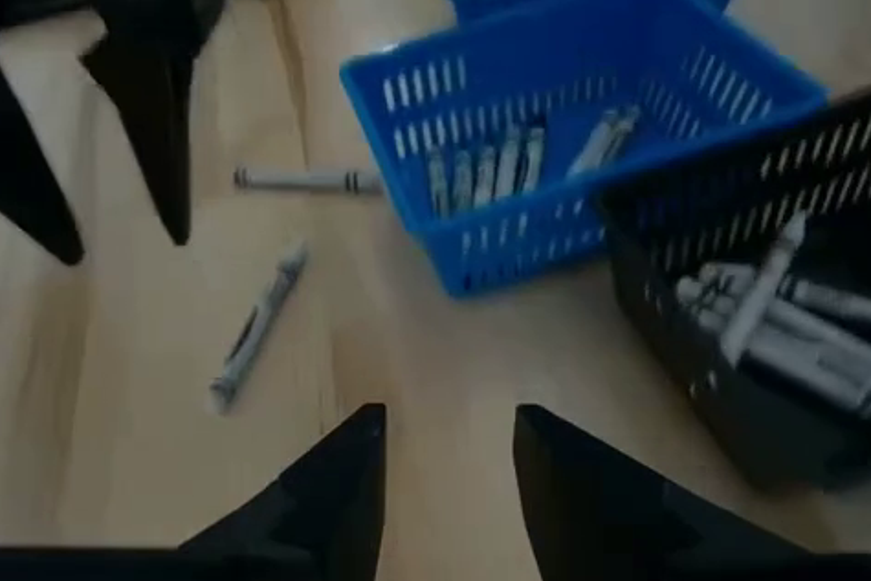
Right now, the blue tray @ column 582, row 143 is 21.8 centimetres from the gripper tips.
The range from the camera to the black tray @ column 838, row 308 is 20.9 centimetres.
